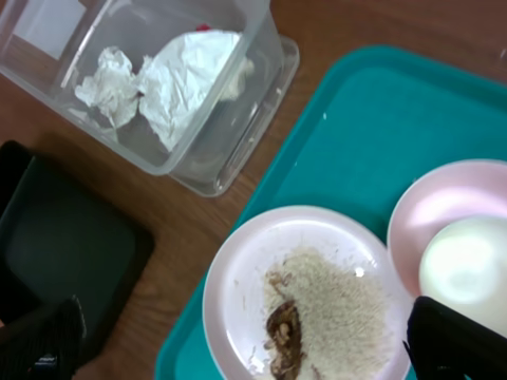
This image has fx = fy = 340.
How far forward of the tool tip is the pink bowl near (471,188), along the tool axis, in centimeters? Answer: roughly 16.4 centimeters
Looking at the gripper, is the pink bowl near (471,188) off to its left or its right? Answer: right
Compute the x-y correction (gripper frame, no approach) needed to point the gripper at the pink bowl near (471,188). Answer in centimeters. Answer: right 17.1 centimeters, down 3.6 centimeters
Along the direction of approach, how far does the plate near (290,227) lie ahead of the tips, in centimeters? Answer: roughly 20.8 centimeters
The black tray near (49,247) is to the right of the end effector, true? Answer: no
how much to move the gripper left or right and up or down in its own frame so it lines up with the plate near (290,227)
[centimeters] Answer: right 4.3 centimeters, down 9.7 centimeters
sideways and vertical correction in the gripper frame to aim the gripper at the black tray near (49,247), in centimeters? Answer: left 25.8 centimeters, down 18.5 centimeters
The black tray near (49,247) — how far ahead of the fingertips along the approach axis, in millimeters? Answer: roughly 301 millimeters
